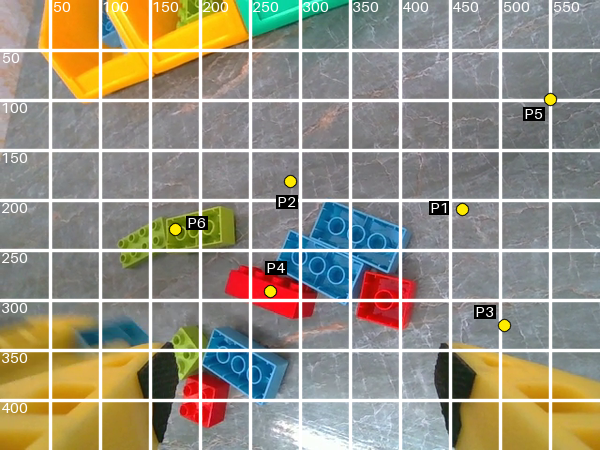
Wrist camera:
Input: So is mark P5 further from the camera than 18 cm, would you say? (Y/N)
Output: Y.
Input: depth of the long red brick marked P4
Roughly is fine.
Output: It's roughly 27 cm from the lens.
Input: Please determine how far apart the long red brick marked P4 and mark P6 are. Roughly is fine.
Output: It comes to 13 cm.
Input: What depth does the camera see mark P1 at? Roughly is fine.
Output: Its depth is about 25 cm.
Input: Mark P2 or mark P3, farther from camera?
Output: It's mark P2.
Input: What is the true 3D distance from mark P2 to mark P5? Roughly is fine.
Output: Approximately 19 cm.
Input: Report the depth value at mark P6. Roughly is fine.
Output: Looks like 34 cm.
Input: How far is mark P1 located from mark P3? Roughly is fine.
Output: Roughly 8 cm in a straight line.
